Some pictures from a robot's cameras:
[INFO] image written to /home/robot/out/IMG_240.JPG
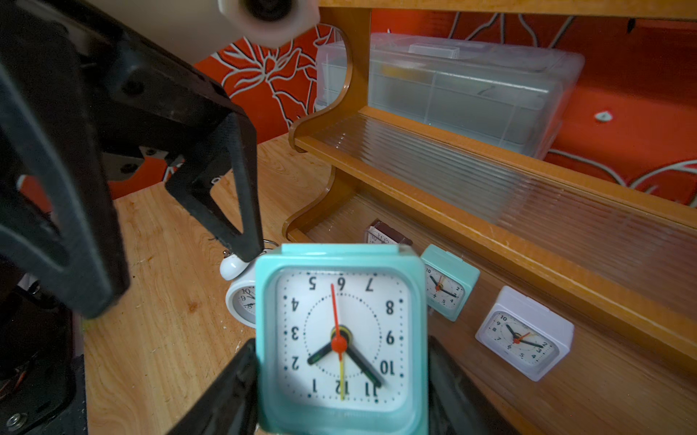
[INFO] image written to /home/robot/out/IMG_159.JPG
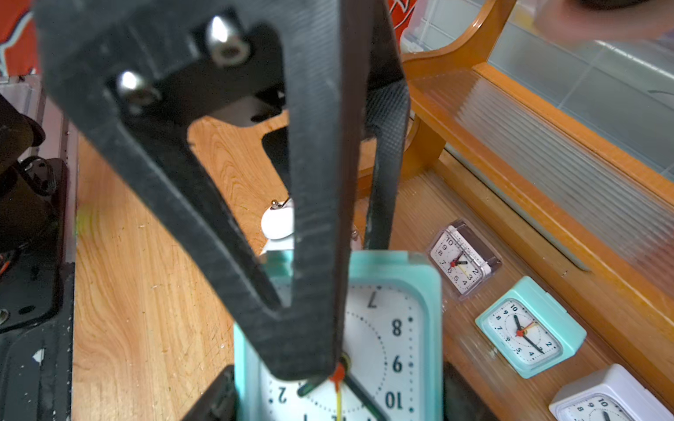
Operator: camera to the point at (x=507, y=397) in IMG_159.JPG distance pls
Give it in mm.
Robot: ~272 mm
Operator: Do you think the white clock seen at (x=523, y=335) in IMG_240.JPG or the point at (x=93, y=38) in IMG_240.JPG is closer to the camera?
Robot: the point at (x=93, y=38) in IMG_240.JPG
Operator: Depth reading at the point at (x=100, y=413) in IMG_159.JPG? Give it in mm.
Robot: ~224 mm
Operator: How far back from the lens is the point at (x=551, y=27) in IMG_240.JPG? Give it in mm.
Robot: ~406 mm
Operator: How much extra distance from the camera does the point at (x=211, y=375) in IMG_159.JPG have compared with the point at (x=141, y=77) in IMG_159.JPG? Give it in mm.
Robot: ~194 mm
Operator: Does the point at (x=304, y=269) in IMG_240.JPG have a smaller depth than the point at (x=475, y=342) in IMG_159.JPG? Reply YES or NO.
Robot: YES
